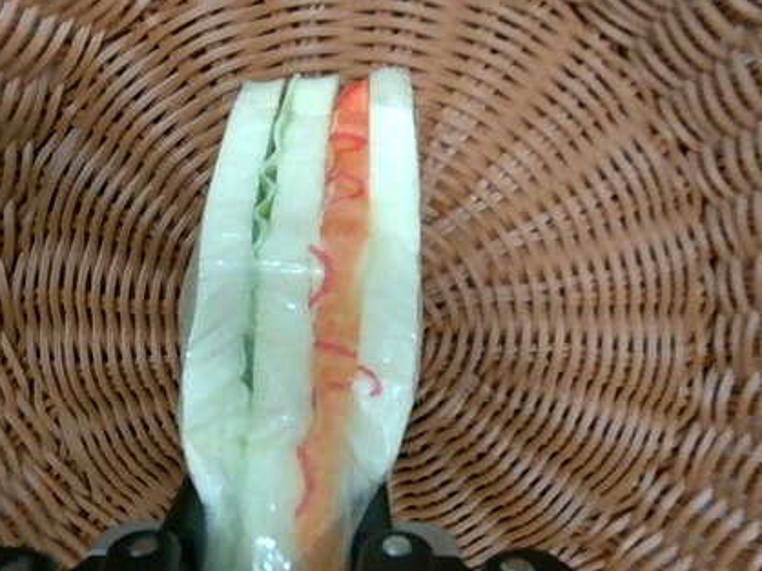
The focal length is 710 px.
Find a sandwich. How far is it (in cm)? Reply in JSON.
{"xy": [305, 367], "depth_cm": 14.4}
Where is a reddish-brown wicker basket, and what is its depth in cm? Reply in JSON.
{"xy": [631, 238], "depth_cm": 21.2}
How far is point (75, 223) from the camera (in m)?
0.221
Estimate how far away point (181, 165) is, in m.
0.215
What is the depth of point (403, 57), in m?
0.206
